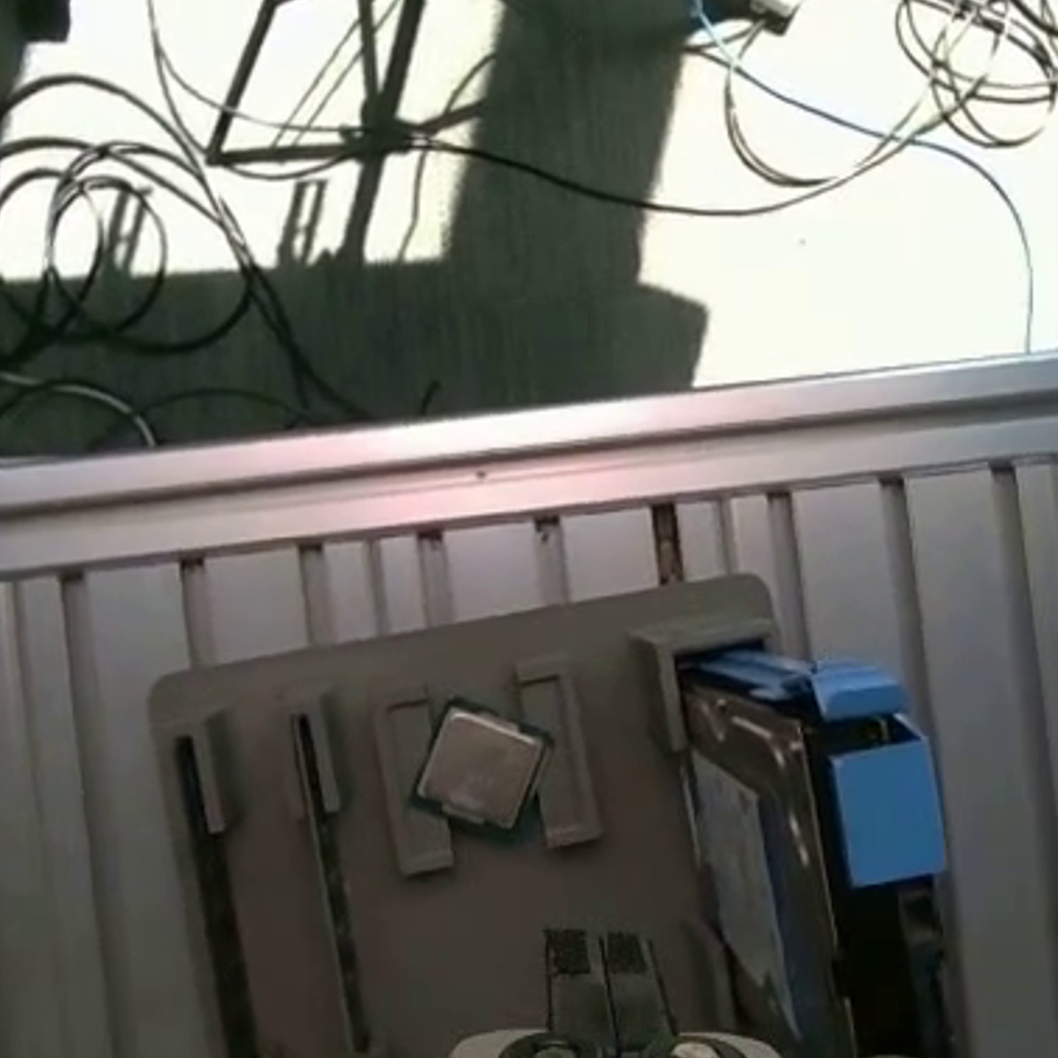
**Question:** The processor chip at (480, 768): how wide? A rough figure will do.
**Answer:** 35 mm

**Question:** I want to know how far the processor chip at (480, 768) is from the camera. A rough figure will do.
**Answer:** 353 mm

